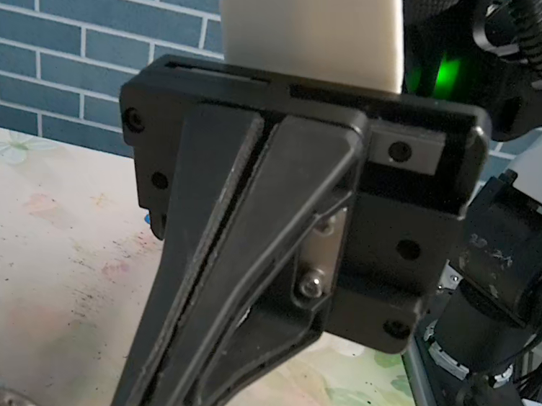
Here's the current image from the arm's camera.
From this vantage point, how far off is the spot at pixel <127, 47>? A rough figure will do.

625 mm.

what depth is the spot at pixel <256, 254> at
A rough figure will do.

99 mm.

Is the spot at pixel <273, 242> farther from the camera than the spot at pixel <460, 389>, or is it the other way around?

The spot at pixel <460, 389>.

